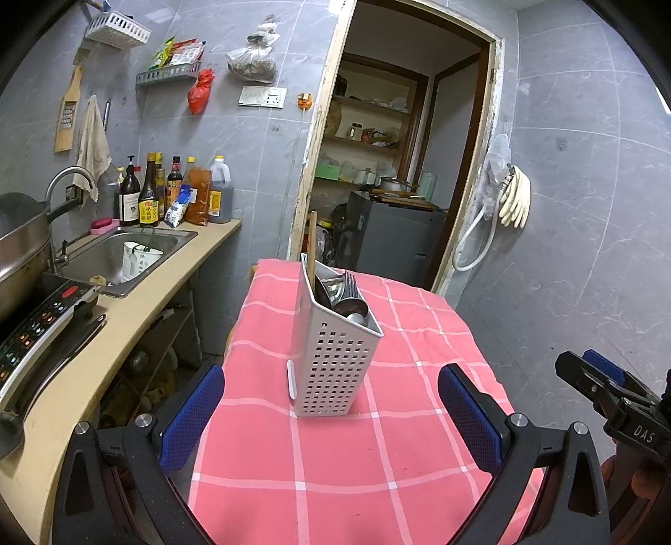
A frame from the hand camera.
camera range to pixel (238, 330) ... 38 cm.
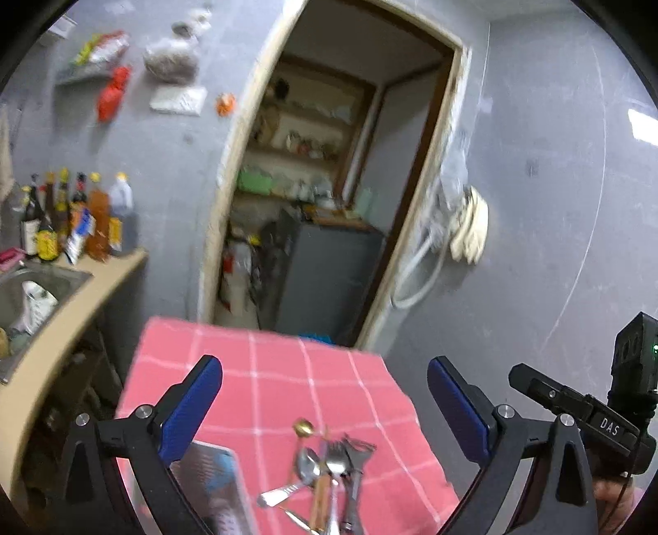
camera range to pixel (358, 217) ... 150 cm.
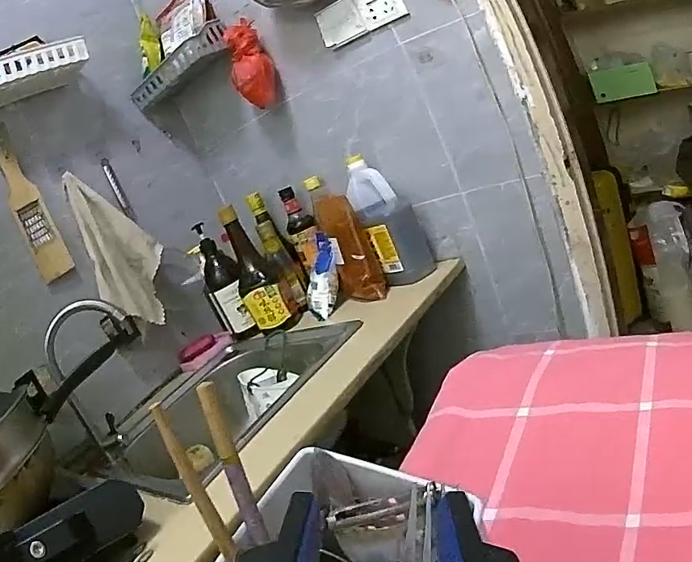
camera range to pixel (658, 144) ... 166 cm.
